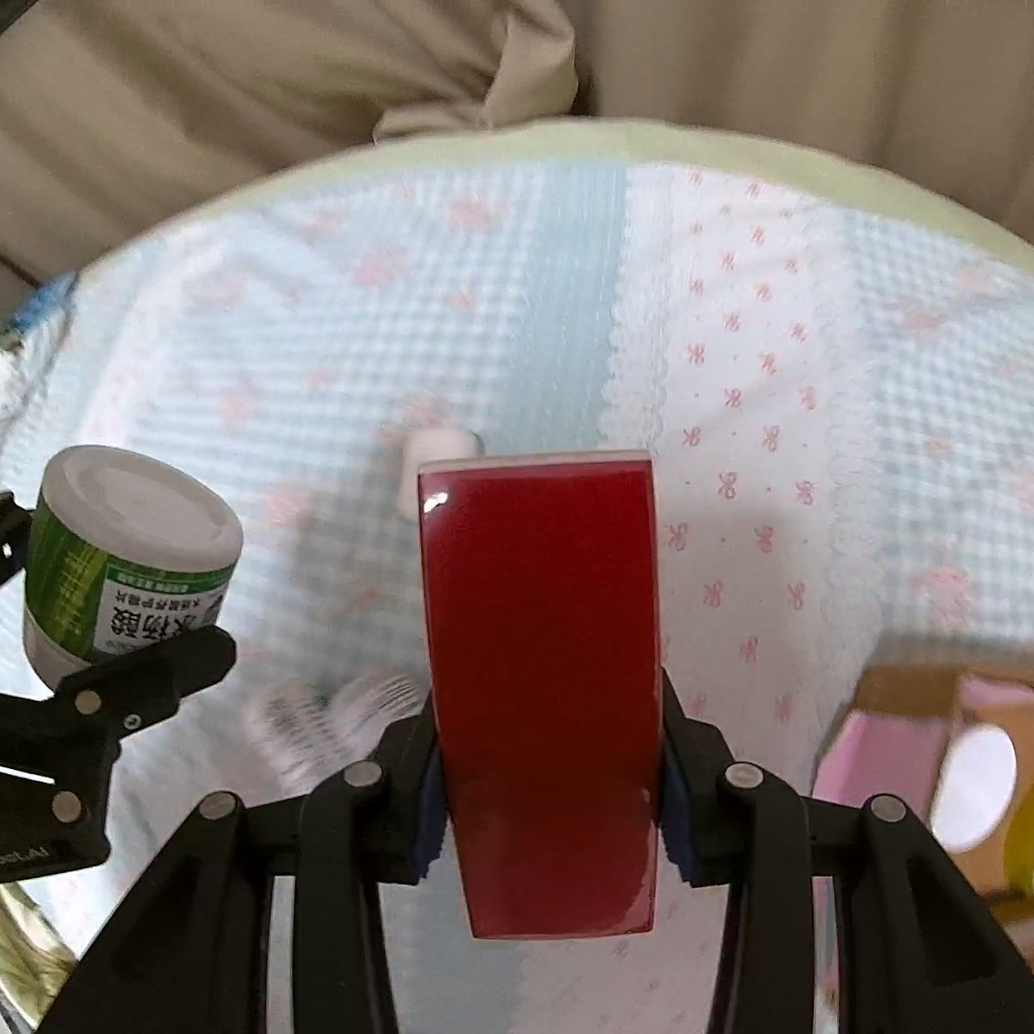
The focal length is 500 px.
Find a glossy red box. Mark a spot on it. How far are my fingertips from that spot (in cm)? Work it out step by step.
Where the fingertips would meet: pixel (553, 689), depth ≈ 12.9 cm
Glossy red box: pixel (543, 650), depth ≈ 8.3 cm
Ahead = object depth - fingertip depth = 8.3 - 12.9 = -4.6 cm
Right of the fingertips ≈ -0.2 cm
Down from the fingertips ≈ -2.0 cm
Distance = √(ahead² + right² + down²) = √((-4.6)² + (-0.2)² + (-2.0)²) = 5.0 cm
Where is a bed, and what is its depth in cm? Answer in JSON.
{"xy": [831, 342], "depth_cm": 27.3}
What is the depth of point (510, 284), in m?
0.318
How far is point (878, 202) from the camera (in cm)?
29.4
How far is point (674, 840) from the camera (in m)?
0.074
